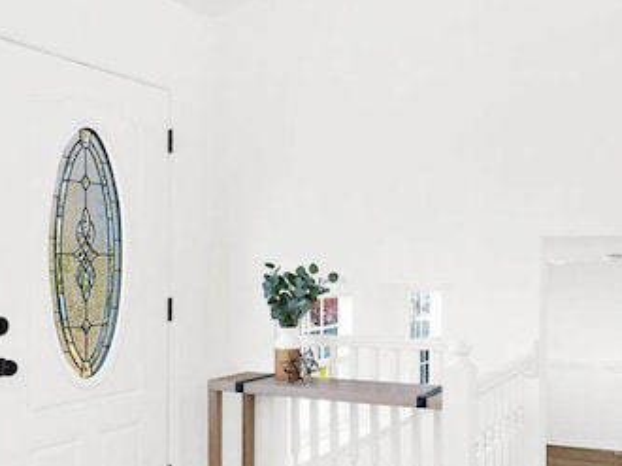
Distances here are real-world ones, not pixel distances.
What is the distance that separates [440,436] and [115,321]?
4.96ft

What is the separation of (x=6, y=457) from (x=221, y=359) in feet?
4.02

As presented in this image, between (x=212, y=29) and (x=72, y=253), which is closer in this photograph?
(x=72, y=253)

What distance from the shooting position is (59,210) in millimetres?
3131

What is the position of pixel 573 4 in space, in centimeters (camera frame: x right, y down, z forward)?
(108, -94, 304)

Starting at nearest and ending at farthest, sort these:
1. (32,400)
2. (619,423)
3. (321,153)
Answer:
(32,400) → (321,153) → (619,423)

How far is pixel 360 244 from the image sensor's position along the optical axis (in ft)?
11.5

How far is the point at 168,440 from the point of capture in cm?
358

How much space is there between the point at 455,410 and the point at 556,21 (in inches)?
68.7

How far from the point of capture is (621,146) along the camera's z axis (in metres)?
2.91

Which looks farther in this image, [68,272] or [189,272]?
[189,272]

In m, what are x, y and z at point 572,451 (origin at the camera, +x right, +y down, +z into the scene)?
(2.19, 1.84, 6.04)

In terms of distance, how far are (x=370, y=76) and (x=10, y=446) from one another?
2.13 metres

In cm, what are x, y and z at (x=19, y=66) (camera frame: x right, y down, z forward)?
(-106, -61, 297)

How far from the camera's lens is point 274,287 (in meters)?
3.41

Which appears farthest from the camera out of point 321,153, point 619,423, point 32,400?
point 619,423

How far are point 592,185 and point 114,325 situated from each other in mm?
2109

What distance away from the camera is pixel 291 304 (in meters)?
3.40

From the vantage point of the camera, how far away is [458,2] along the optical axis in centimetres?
330

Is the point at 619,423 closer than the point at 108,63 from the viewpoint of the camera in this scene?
No

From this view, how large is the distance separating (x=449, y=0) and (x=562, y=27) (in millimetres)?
531

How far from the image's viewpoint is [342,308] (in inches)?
168

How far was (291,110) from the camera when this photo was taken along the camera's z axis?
3.73 metres
